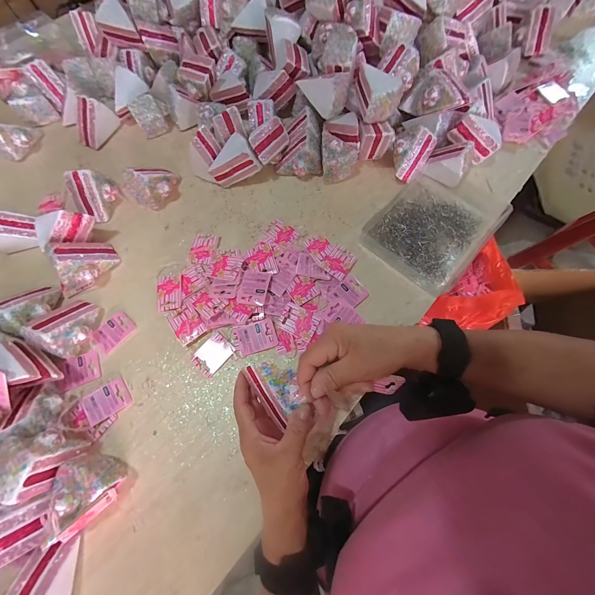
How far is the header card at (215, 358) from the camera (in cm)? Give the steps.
Edge pixels: (197, 369), (227, 339)
Physical span ≈ 6.5 cm
Span in pixels = √((227 - 197)² + (369 - 339)²) = 42 px
Focal length ≈ 260 px
Distance from the camera = focal length · physical span / span in pixels = 260 · 6.5 / 42 = 40.2 cm
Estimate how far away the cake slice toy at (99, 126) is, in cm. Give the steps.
Edge pixels: (96, 99), (96, 150)
Physical span ≈ 10.4 cm
Span in pixels = 150 - 99 = 51 px
Distance from the camera = focal length · physical span / span in pixels = 260 · 10.4 / 51 = 53.0 cm
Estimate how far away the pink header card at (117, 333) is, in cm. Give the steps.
Edge pixels: (95, 348), (130, 318)
Physical span ≈ 7.5 cm
Span in pixels = √((130 - 95)² + (348 - 318)²) = 46 px
Distance from the camera = focal length · physical span / span in pixels = 260 · 7.5 / 46 = 42.4 cm
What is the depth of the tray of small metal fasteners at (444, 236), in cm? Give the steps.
Edge pixels: (476, 188), (405, 278)
Physical span ≈ 20.9 cm
Span in pixels = √((476 - 405)² + (278 - 188)²) = 115 px
Distance from the camera = focal length · physical span / span in pixels = 260 · 20.9 / 115 = 47.3 cm
